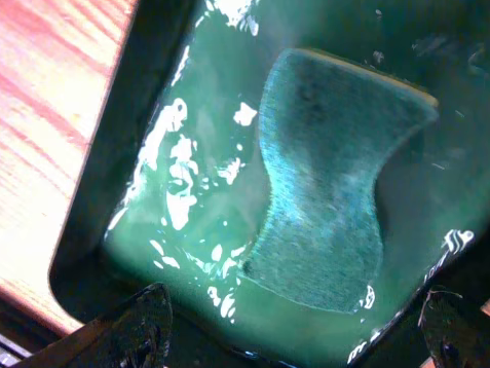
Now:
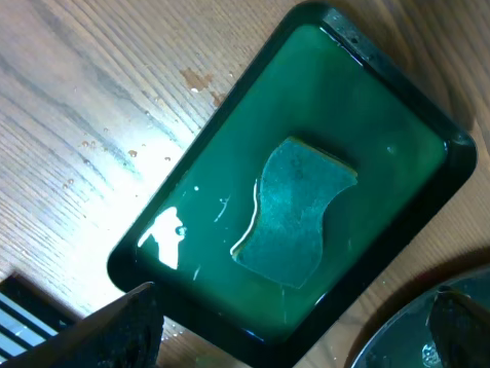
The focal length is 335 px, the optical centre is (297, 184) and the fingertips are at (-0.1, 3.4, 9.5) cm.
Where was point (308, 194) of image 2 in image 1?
[340, 151]
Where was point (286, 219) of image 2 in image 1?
[308, 200]
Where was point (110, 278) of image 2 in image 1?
[60, 303]
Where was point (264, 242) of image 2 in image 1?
[280, 241]
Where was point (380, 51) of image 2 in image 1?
out of view
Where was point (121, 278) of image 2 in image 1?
[77, 301]
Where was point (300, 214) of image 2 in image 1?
[331, 188]
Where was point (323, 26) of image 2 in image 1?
out of view
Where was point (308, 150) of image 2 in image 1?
[327, 64]
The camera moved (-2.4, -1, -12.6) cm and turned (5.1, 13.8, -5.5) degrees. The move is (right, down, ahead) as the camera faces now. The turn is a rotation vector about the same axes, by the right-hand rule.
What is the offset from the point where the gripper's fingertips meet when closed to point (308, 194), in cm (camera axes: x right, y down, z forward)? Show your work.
Match in image 1: (340, 151)
Lens distortion: small
Corrected for the turn = (340, 151) rotated by (-5.1, -13.8, 5.5) degrees = (260, 181)
Shift in x = 260 - 308 = -48 px
Pixels from centre = 260 - 297 = -37 px
Depth = (focal length * move right - pixels from centre * move ahead) / shift = (335 * (-2.4) - (-37) * (-12.6)) / (-48) = (-804 - 466.2) / (-48) = -1270.2 / (-48) = 26.5 cm
Right of the camera = (x - centre x) * depth / focal length = (308 - 297) * 26.5 / 335 = 0.9 cm
Down from the camera = (y - centre y) * depth / focal length = (194 - 184) * 26.5 / 335 = 0.8 cm
Offset = (right, down, depth) - fingertips = (0.9, 0.8, 26.5) - (-0.1, 3.4, 9.5) = (1.0, -2.6, 17.0) cm
Would closing now pinch that exact spot? no
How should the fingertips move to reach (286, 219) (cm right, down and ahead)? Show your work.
Match in image 1: (308, 200)
Lens distortion: small
Corrected for the turn = (308, 200) rotated by (-5.1, -13.8, 5.5) degrees = (223, 228)
Shift in x = 223 - 286 = -63 px
Pixels from centre = 223 - 297 = -74 px
Depth = (focal length * move right - pixels from centre * move ahead) / shift = (335 * (-2.4) - (-74) * (-12.6)) / (-63) = (-804 - 932.4) / (-63) = -1736.4 / (-63) = 27.6 cm
Right of the camera = (x - centre x) * depth / focal length = (286 - 297) * 27.6 / 335 = -0.9 cm
Down from the camera = (y - centre y) * depth / focal length = (219 - 184) * 27.6 / 335 = 2.9 cm
Offset = (right, down, depth) - fingertips = (-0.9, 2.9, 27.6) - (-0.1, 3.4, 9.5) = (-0.8, -0.5, 18.1) cm
Would closing now pinch that exact spot? no
